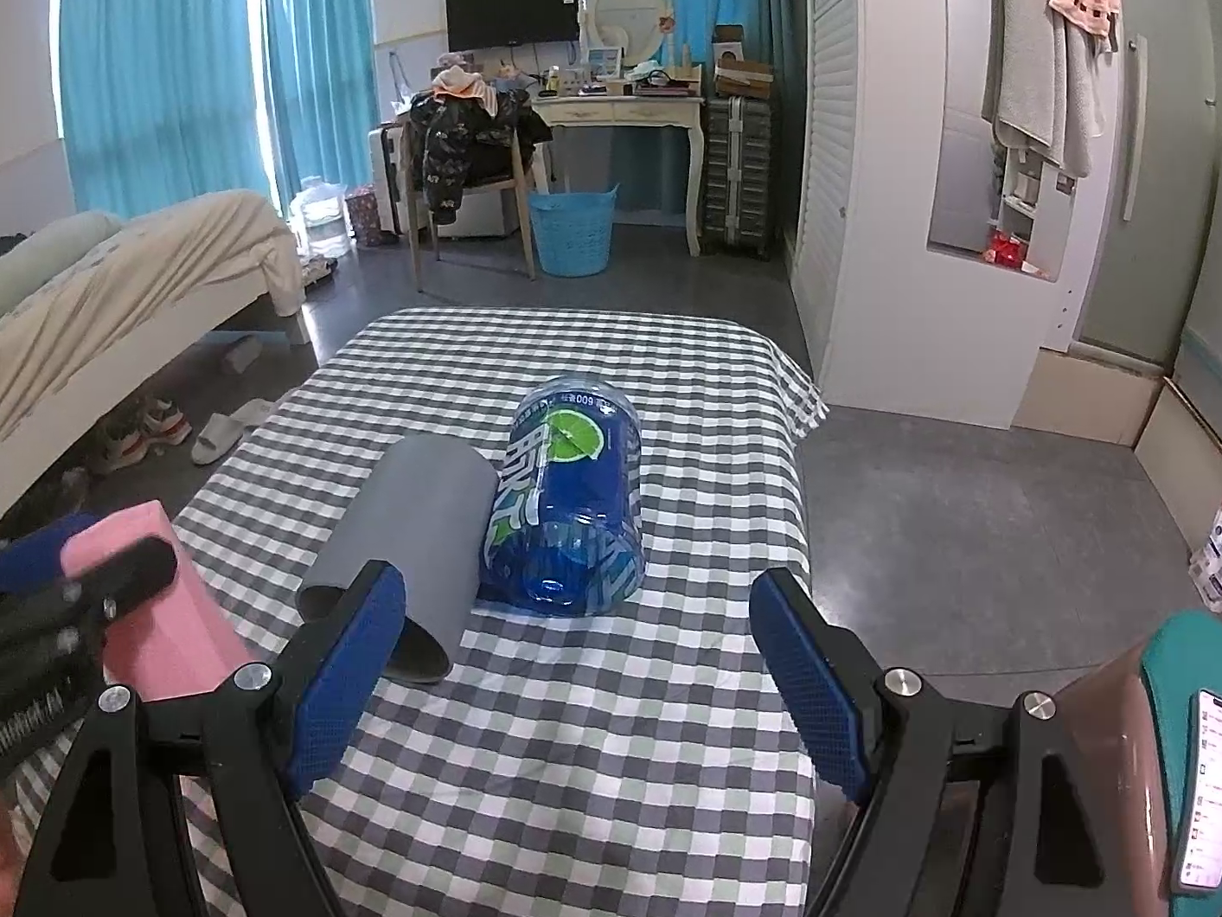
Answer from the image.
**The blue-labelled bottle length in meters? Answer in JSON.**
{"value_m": 0.119}

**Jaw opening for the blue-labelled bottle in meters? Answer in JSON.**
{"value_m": 0.061}

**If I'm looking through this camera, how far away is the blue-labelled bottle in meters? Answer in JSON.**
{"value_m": 0.206}

